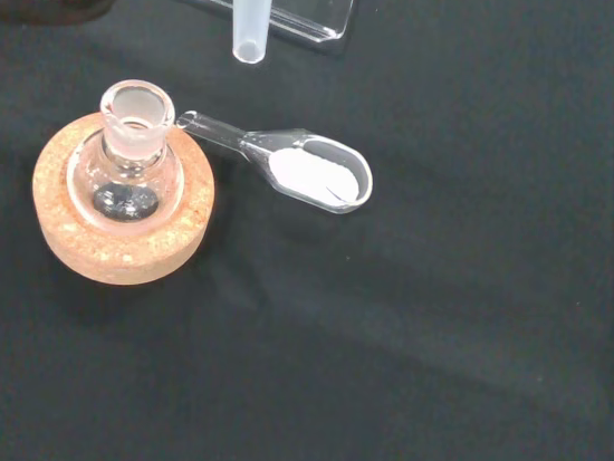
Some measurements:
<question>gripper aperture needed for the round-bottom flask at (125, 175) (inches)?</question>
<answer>The round-bottom flask at (125, 175) is roughly 1.8 in across.</answer>
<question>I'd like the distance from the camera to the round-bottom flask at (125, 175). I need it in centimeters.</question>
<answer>Along the camera's viewing axis, the round-bottom flask at (125, 175) is 28.3 cm out.</answer>
